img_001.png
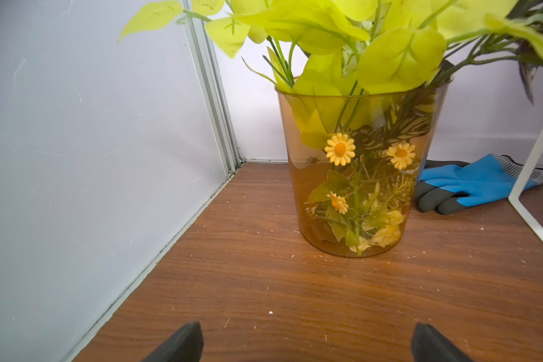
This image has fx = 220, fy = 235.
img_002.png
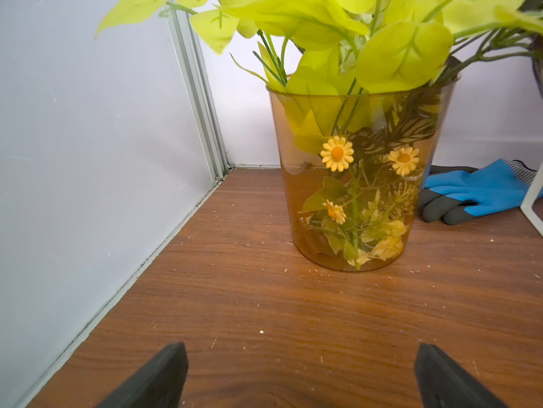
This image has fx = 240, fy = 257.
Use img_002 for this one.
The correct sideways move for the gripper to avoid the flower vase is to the left.
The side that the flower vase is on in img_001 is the right.
